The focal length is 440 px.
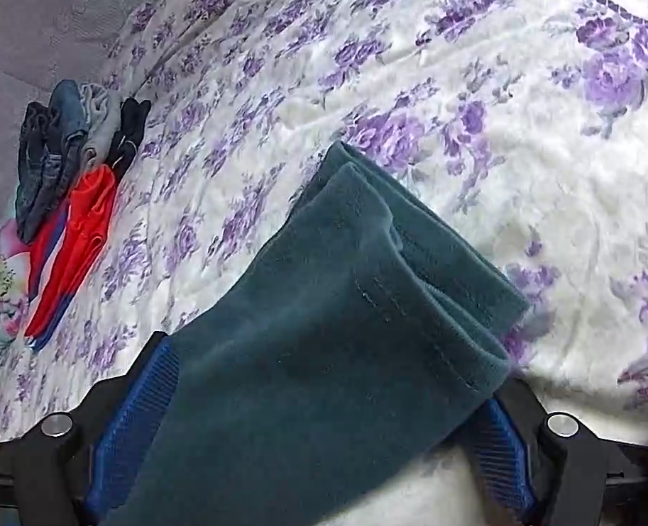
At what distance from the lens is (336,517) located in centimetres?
10.6

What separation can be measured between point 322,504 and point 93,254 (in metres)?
0.445

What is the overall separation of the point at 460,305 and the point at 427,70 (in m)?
0.113

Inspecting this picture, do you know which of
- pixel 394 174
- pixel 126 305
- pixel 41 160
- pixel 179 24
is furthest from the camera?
pixel 179 24

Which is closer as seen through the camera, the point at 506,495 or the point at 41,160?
the point at 506,495

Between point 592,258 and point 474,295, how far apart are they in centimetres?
3.0

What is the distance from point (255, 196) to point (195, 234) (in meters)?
0.060

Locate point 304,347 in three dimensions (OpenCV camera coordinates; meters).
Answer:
(-0.006, 0.025, 0.129)

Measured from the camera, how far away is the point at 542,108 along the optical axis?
0.114 m

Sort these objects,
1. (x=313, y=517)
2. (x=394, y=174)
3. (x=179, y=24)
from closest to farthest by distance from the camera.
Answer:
1. (x=313, y=517)
2. (x=394, y=174)
3. (x=179, y=24)

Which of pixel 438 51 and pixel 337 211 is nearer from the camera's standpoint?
pixel 337 211

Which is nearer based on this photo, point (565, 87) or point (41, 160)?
point (565, 87)

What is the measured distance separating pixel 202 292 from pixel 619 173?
0.200 m

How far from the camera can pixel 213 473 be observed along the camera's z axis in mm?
142

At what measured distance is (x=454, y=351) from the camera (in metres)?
0.094

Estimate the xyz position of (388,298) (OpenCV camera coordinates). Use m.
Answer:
(0.016, 0.009, 0.110)

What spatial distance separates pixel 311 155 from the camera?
0.204 metres

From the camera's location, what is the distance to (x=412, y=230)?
119mm

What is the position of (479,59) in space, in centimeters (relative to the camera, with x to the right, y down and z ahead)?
(6.0, -7.7, 14.7)

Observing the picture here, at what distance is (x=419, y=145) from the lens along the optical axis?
0.149m

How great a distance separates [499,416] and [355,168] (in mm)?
92

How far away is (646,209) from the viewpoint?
0.079 meters

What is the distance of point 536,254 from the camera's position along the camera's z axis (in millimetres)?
99
